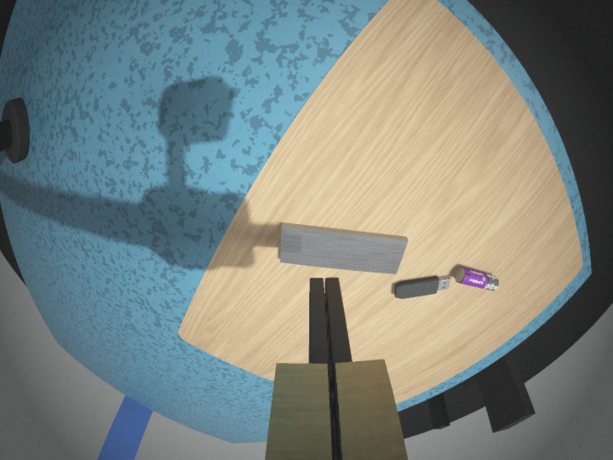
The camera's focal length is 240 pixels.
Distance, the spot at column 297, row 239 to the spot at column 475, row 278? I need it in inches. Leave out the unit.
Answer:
6.0
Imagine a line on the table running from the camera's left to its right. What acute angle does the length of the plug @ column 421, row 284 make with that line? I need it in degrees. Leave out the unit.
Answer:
10
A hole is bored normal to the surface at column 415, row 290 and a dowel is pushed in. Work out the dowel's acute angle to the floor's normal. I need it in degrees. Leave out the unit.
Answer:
0
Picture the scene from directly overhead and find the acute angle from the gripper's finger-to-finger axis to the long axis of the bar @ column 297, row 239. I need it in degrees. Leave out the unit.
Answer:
6
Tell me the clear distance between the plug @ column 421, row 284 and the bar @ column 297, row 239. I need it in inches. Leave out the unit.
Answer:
0.5
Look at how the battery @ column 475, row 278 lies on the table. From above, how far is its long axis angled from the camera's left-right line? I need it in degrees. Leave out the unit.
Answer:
15
